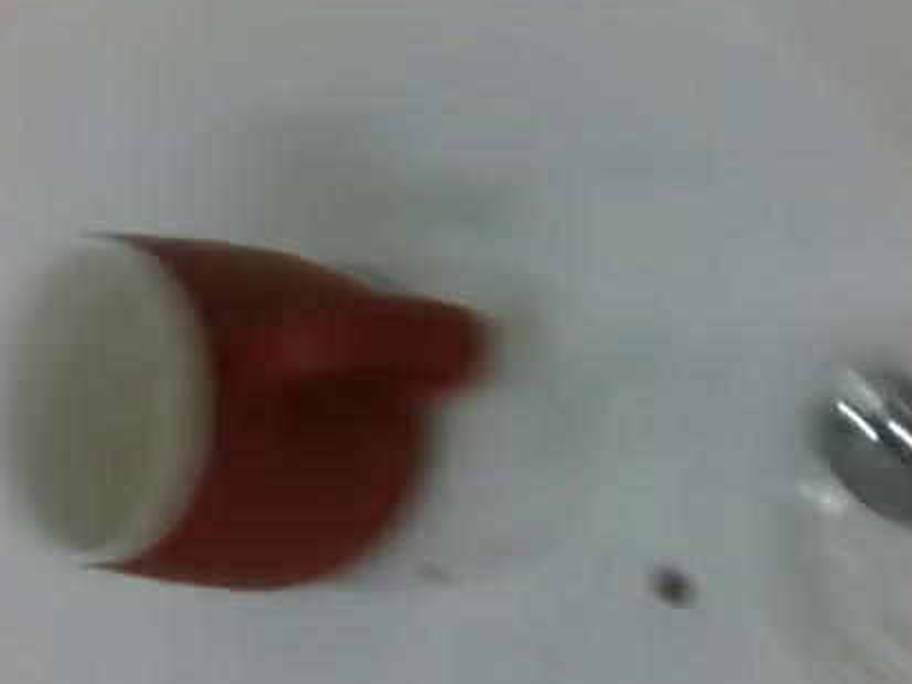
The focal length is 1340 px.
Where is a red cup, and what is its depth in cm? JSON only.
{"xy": [217, 409], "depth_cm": 31.0}
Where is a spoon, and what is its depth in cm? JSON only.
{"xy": [886, 437], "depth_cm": 30.1}
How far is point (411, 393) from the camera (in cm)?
35.6
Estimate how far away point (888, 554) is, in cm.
30.1
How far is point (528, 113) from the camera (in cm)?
36.2
